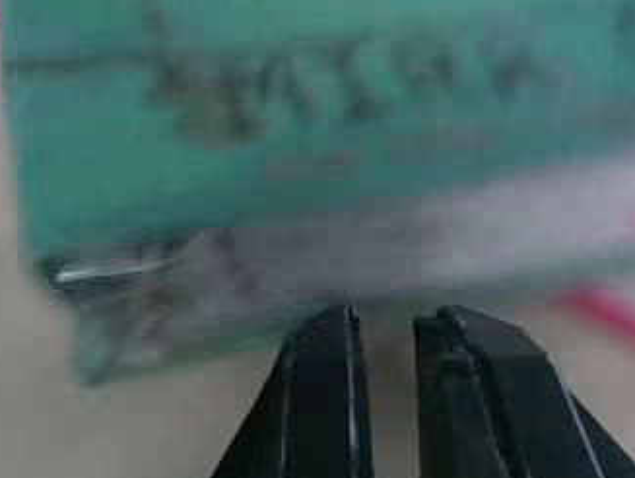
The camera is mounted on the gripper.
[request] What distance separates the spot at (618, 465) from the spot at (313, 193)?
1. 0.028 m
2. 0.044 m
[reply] 2
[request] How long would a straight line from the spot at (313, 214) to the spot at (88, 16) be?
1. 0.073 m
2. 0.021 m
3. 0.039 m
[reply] 3
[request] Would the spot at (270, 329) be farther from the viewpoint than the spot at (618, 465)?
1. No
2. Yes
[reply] 2
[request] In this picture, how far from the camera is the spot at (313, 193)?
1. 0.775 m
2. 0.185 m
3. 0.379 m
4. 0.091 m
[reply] 4
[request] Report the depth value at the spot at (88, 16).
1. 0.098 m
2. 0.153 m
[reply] 1
